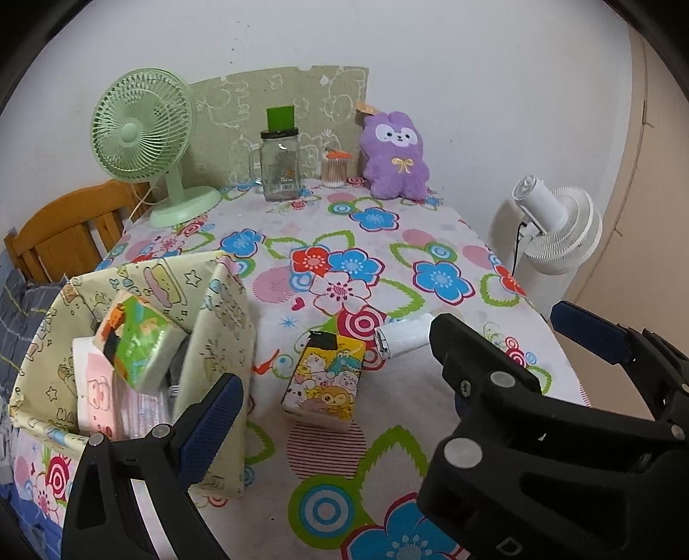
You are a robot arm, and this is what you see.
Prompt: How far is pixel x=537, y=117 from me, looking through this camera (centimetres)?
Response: I'd say 47.3 centimetres.

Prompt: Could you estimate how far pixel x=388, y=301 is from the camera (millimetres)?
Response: I'd estimate 282 millimetres.

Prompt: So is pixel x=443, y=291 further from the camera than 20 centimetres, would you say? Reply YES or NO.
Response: YES

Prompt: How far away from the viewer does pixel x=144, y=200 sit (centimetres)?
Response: 49.0 centimetres or so.

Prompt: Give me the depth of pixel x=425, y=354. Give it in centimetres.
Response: That's 23.3 centimetres.

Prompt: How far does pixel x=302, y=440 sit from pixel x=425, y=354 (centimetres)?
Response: It comes to 13.1 centimetres.

